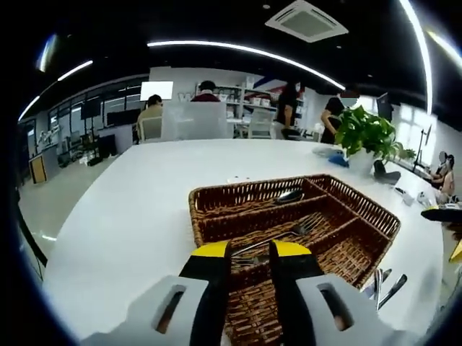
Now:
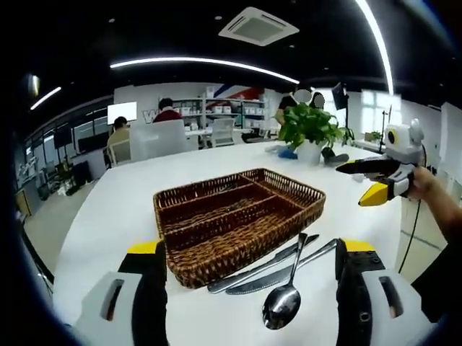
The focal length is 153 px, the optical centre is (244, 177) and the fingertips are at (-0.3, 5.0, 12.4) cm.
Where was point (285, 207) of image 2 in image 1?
[360, 232]
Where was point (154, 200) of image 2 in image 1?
[191, 198]
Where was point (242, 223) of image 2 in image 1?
[320, 252]
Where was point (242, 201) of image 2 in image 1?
[308, 216]
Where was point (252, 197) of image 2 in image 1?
[319, 212]
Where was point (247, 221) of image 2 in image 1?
[325, 249]
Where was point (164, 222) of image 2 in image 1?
[205, 237]
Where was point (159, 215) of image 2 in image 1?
[197, 223]
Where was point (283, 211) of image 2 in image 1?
[357, 236]
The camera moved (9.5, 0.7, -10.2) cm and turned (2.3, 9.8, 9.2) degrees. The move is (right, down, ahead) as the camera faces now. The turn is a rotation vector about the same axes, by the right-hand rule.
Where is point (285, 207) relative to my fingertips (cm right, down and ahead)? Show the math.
Match in image 1: (360, 232)
Lens distortion: too large to triangulate
Estimated depth ≈ 32.0 cm
Right of the camera ≈ 8.8 cm
Down from the camera ≈ 6.7 cm
From the fingertips = (right, down, depth) - fingertips = (8.8, 6.7, 32.0) - (-0.3, 5.0, 12.4) = (9.1, 1.7, 19.6) cm
Between the fingers? no
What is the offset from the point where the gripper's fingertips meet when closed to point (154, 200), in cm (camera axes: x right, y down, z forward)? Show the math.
Match in image 1: (191, 198)
Lens distortion: too large to triangulate
Estimated depth ≈ 29.3 cm
Right of the camera ≈ -19.9 cm
Down from the camera ≈ 5.1 cm
From the fingertips = (right, down, depth) - fingertips = (-19.9, 5.1, 29.3) - (-0.3, 5.0, 12.4) = (-19.6, 0.1, 16.9) cm
Between the fingers? no
